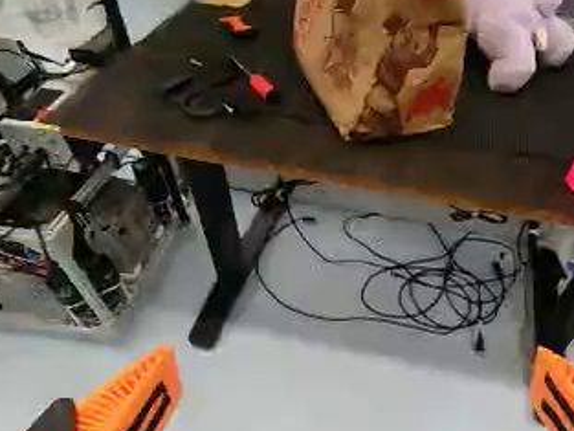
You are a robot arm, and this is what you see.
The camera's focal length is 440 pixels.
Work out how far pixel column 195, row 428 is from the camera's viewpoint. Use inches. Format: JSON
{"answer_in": 39.7}
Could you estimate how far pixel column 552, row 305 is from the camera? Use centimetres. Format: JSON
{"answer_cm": 110.4}
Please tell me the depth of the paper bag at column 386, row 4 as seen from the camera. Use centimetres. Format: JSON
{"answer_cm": 56.7}
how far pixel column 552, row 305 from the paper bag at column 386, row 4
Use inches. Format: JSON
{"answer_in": 37.8}
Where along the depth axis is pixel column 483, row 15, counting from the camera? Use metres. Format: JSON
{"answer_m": 0.750}
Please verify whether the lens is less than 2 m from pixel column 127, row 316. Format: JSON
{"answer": true}
